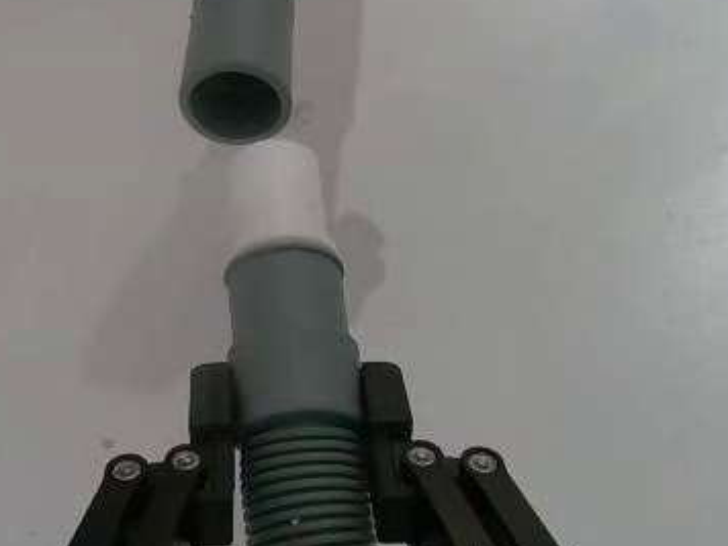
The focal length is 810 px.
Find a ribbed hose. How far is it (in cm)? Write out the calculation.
Position in the image: (303, 471)
Edges: (245, 496), (367, 489)
Apparent span = √((367 - 245)² + (496 - 489)²) = 122 px
Actual span ≈ 2.2 cm
Depth = focal length · actual span / apparent span = 810 · 2.2 / 122 = 14.6 cm
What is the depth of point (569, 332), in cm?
32.3
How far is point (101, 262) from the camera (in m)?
0.417
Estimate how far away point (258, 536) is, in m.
0.144
